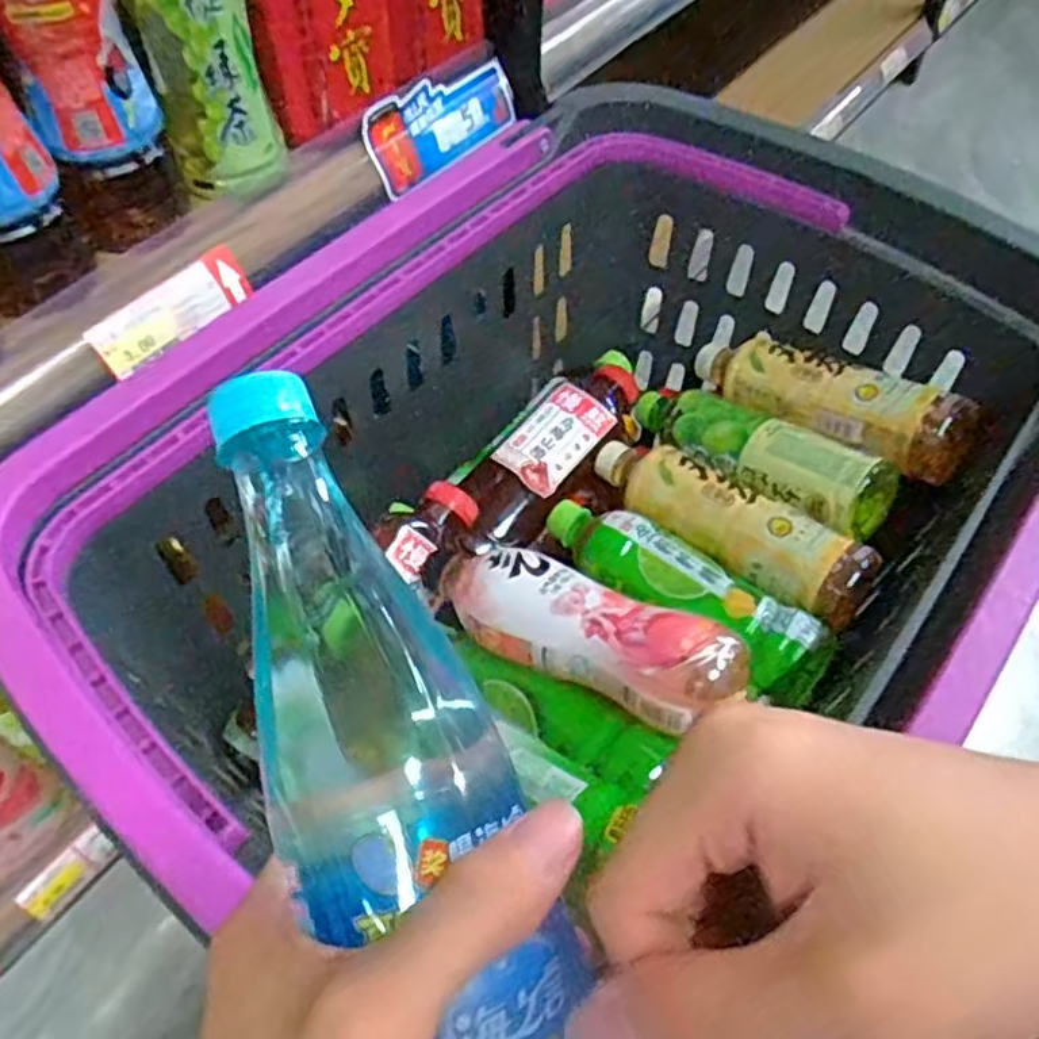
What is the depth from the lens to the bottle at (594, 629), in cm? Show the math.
Opposite edges: (449, 562), (742, 697)
True size across the view: about 18.9 cm
Apparent size = sqrt((742 - 449)^2 + (697 - 562)^2) = 323 px
Focal length: about 830 px
Distance from the camera = focal length * true size / apparent size = 830 * 18.9 / 323 = 48.6 cm
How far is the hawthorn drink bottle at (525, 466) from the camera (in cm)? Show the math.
Opposite edges: (470, 535), (637, 384)
True size across the view: about 17.5 cm
Apparent size = sqrt((637 - 470)^2 + (535 - 384)^2) = 225 px
Distance from the camera = focal length * true size / apparent size = 830 * 17.5 / 225 = 64.6 cm
